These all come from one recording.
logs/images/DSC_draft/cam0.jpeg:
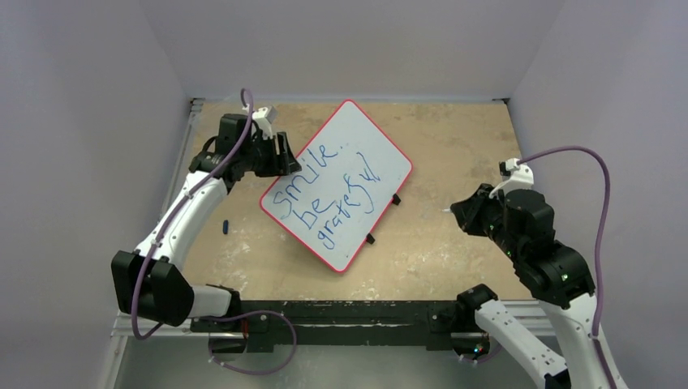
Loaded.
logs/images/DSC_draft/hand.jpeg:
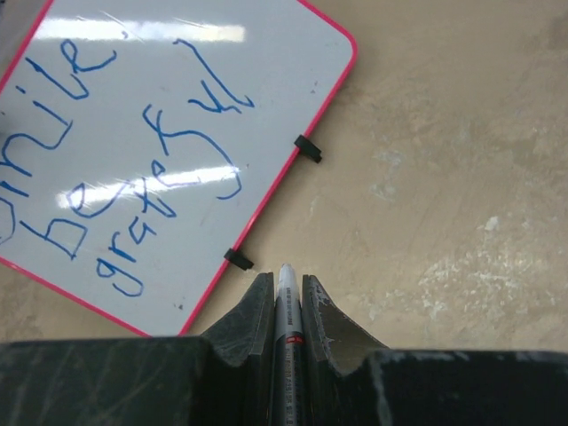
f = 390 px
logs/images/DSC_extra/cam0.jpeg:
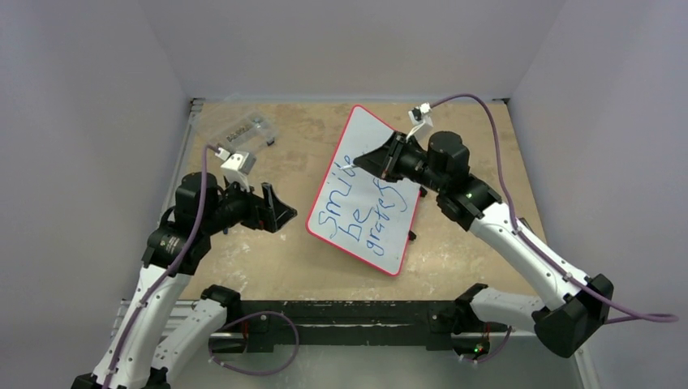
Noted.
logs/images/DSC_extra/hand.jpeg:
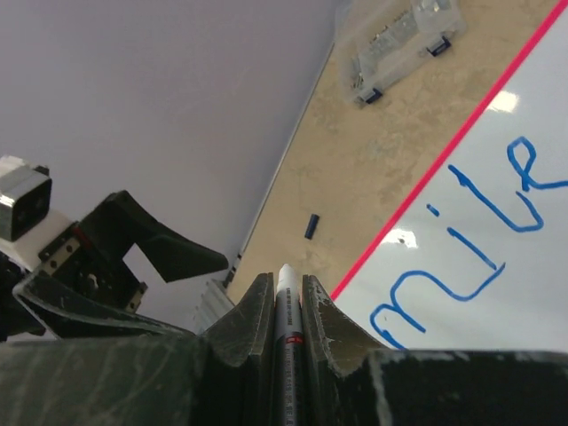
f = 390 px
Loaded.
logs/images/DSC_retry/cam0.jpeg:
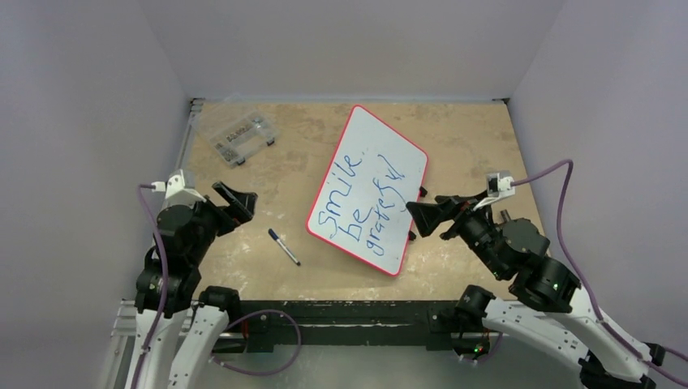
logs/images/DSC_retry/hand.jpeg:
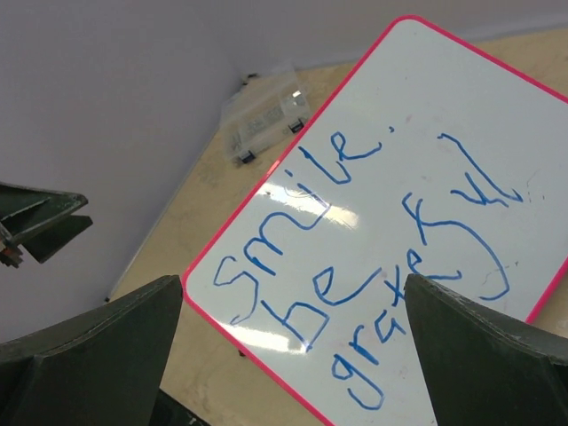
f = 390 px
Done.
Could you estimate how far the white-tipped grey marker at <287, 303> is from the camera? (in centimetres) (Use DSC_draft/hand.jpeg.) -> 11.9cm
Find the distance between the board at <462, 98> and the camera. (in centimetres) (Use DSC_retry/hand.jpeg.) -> 41.4cm
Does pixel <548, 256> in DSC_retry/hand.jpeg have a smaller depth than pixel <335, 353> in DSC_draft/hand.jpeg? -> No
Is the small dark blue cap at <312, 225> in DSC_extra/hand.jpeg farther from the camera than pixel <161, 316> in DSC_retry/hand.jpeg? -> Yes
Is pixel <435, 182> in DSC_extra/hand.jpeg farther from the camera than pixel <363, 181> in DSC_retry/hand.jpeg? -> No
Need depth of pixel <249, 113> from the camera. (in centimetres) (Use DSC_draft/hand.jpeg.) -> 42.3cm
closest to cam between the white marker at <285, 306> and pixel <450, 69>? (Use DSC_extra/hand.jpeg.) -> The white marker at <285, 306>
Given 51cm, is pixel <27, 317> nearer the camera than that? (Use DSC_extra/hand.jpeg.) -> Yes
